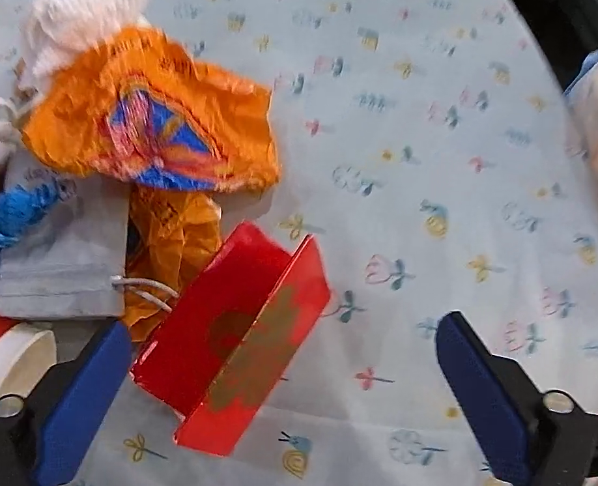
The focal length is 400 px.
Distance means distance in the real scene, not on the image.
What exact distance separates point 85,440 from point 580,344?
222 millimetres

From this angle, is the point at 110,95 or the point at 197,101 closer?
the point at 110,95

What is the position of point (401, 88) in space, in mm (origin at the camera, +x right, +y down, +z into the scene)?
(65, -95, 235)

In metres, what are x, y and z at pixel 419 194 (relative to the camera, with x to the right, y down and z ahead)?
(0.064, -0.025, 0.208)

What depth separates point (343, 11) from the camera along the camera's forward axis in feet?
0.871

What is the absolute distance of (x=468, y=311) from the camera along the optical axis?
18.4cm

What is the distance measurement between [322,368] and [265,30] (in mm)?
225

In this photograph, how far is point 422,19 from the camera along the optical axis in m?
0.262

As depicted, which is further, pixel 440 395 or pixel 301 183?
pixel 301 183

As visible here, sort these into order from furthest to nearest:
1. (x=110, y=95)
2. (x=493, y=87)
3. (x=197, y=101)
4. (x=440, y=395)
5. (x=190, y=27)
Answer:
(x=190, y=27)
(x=493, y=87)
(x=197, y=101)
(x=440, y=395)
(x=110, y=95)

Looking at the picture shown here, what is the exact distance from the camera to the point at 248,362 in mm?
139

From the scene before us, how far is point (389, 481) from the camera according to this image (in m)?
0.156

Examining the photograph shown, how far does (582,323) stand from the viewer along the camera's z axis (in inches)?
6.98

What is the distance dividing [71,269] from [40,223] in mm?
31

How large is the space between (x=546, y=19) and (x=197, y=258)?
3.777 ft

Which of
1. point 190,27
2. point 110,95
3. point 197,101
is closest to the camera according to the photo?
point 110,95

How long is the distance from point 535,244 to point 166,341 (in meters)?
0.192

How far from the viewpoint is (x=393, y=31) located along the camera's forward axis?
256mm

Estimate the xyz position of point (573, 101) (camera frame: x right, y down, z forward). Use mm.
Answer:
(206, -100, 236)

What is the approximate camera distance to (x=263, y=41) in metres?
0.254

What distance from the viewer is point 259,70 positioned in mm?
243

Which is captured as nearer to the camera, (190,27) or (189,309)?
(189,309)

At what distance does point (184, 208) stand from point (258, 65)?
0.127m
